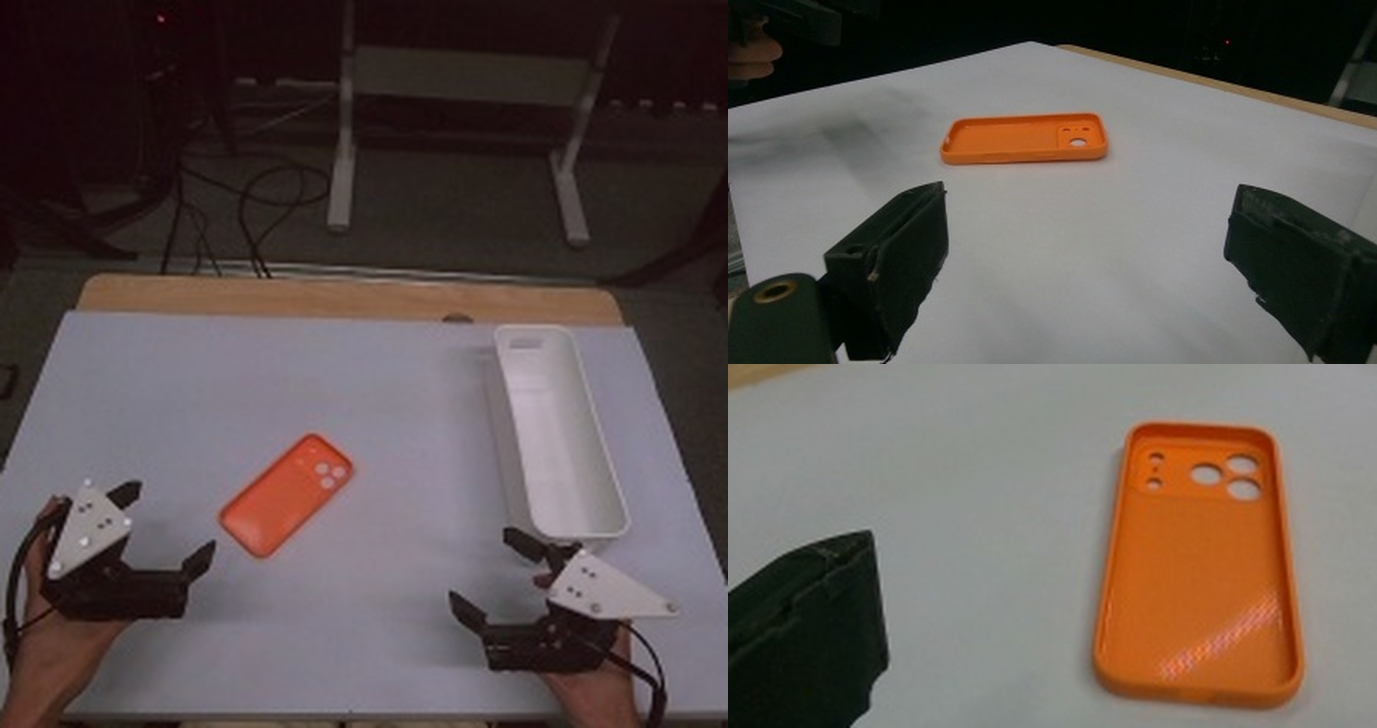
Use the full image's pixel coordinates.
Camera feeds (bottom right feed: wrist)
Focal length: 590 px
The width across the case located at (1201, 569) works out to 76 mm.
